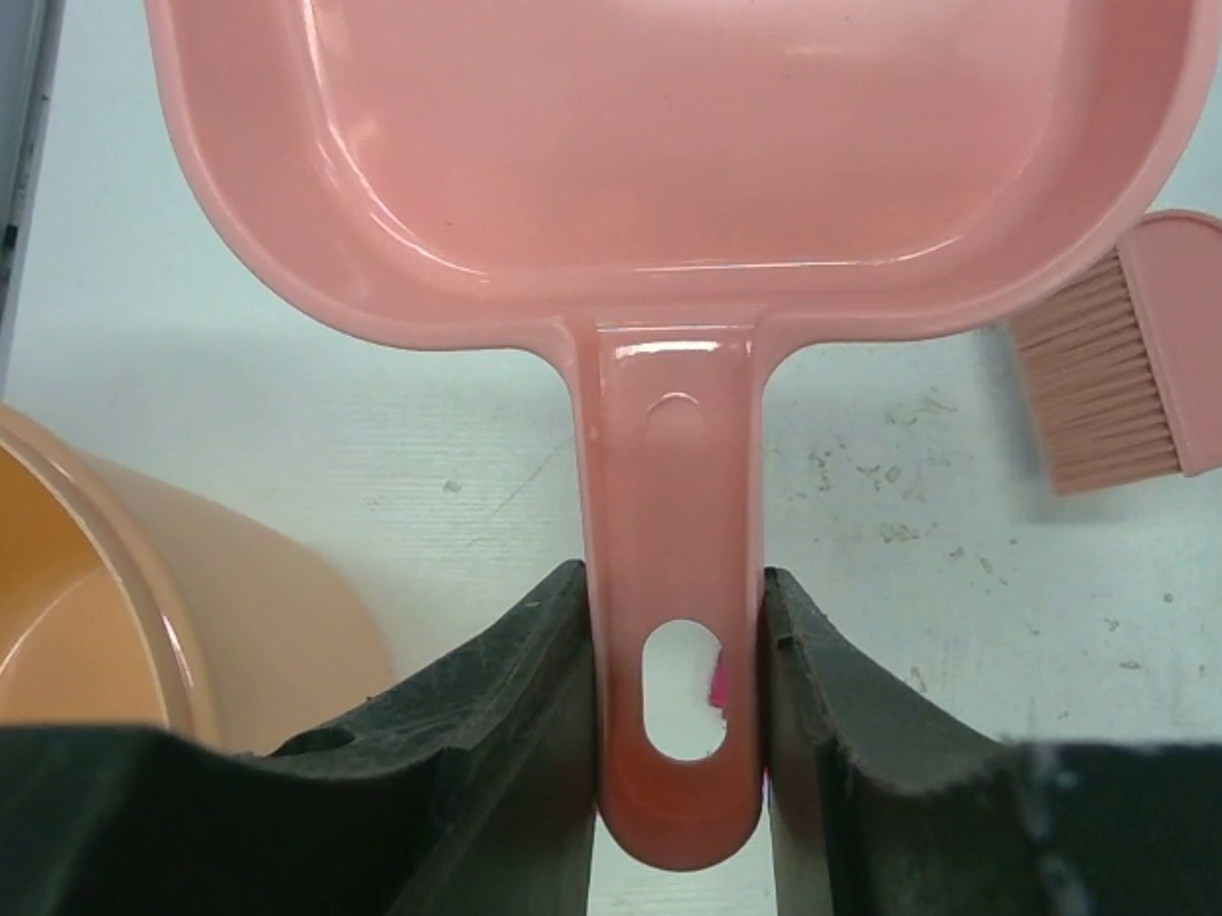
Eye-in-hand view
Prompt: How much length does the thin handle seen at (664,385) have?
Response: Roughly 7.8cm

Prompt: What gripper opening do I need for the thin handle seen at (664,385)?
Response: Roughly 2.3cm

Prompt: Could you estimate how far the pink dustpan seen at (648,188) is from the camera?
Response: Roughly 13.8cm

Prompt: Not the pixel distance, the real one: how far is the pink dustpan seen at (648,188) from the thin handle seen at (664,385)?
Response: Roughly 4.2cm

